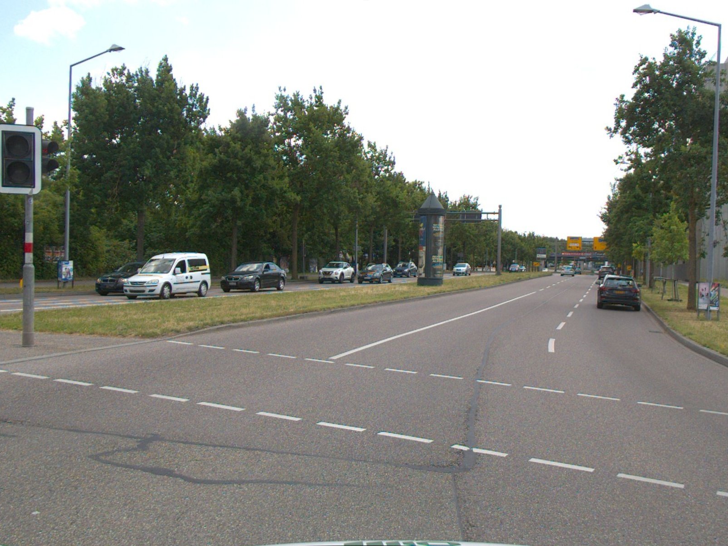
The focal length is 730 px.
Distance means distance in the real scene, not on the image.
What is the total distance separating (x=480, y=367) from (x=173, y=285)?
62.6 ft

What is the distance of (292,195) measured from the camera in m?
48.3

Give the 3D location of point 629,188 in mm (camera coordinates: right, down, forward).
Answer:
(20547, -6230, 57003)

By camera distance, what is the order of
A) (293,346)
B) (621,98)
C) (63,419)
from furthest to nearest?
(621,98)
(293,346)
(63,419)

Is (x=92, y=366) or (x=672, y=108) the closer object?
(x=92, y=366)

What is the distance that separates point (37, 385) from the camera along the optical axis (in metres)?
8.09

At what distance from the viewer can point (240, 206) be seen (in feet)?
153

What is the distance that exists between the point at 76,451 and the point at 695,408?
6.97 meters

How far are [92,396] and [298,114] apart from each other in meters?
46.8

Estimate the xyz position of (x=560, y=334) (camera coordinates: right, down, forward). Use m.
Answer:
(4.78, 1.43, 17.86)

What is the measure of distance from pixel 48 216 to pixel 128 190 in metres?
5.57

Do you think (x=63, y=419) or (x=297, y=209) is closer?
(x=63, y=419)

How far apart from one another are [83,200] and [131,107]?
4.85 m

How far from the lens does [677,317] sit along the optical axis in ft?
78.2

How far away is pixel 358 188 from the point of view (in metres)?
57.3

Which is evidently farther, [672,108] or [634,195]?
[634,195]

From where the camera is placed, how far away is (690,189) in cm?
2682

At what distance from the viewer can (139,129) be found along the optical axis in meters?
35.2

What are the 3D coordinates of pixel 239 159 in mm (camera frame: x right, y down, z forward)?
(-7703, -6687, 45409)

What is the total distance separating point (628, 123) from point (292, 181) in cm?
2923

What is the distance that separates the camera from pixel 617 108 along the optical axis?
1166 inches

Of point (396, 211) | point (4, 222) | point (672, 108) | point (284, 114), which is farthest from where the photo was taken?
point (396, 211)

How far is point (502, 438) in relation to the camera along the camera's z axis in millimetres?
6814
